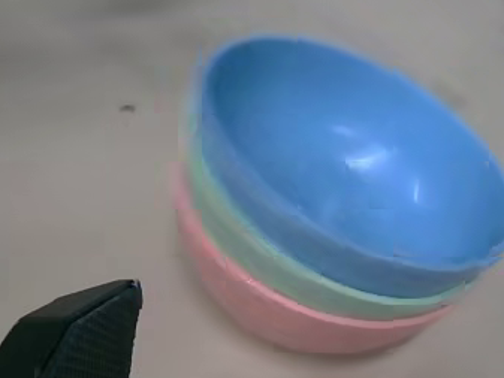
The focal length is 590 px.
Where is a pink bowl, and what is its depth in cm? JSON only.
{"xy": [269, 310], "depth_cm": 22.5}
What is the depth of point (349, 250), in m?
0.200
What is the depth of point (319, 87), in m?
0.294
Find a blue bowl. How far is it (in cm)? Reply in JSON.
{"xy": [349, 165], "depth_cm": 30.5}
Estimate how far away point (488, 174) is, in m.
0.270
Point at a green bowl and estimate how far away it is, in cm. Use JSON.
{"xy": [269, 257], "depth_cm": 21.0}
